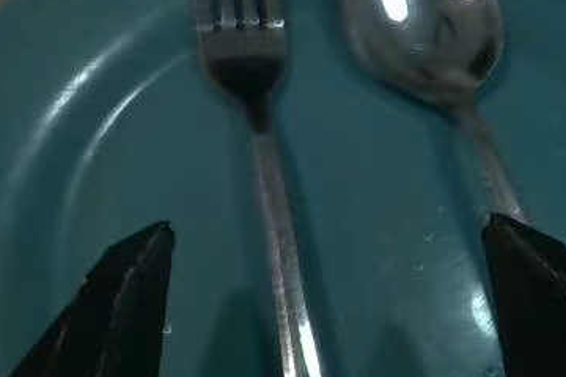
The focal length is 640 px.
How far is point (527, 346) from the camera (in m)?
0.090
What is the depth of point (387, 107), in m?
0.160
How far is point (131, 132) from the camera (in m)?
0.151
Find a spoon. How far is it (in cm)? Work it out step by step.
Pixel: (423, 13)
Edges: (364, 65), (501, 50)
Size in pixels = √((501 − 364)² + (65 − 50)²) = 138 px
Real size ≈ 3.5 cm
Distance from the camera = focal length × real size / size in pixels = 640 × 3.5 / 138 = 16.2 cm
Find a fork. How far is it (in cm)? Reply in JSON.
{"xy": [260, 123], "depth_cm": 15.2}
